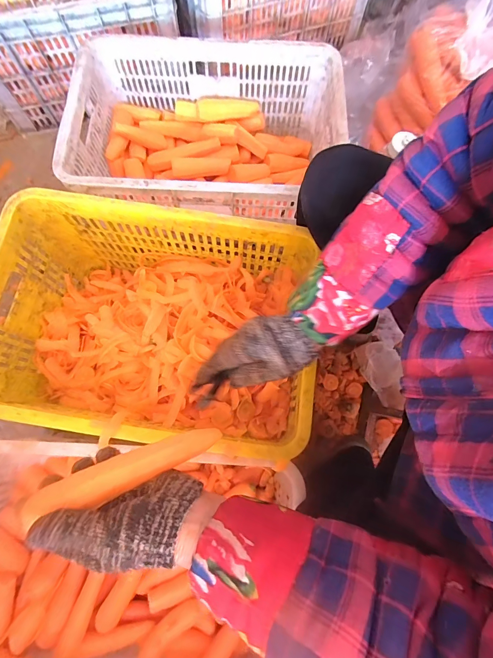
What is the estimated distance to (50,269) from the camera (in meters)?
0.633

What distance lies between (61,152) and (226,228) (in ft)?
1.100

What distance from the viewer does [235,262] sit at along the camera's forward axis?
0.634 metres

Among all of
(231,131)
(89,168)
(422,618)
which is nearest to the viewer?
(422,618)

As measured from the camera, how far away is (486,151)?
0.731 feet

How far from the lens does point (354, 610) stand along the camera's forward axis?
0.202 m

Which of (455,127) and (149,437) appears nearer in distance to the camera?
(455,127)

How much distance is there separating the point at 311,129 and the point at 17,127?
2.709 ft

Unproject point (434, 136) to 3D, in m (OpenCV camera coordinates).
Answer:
(0.153, -0.157, 0.258)

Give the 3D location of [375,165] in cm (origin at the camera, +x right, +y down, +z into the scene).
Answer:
(16.6, -20.9, 40.6)

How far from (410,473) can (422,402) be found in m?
0.105

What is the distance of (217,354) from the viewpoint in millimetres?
338

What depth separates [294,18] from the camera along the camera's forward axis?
2.908 feet

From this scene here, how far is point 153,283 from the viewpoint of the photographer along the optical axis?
0.600 metres

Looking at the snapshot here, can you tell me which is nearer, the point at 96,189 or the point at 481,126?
the point at 481,126

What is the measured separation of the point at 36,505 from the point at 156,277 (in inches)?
17.37

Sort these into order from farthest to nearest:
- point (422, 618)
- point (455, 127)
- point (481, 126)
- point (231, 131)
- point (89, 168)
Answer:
point (231, 131), point (89, 168), point (455, 127), point (481, 126), point (422, 618)

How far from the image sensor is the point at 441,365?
0.236 metres

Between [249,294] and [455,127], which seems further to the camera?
[249,294]

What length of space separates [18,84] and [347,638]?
1.185 m

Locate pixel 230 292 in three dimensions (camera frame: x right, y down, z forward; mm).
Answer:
(-31, -68, 591)

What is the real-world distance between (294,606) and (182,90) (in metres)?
0.917

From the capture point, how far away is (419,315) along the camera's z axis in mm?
271
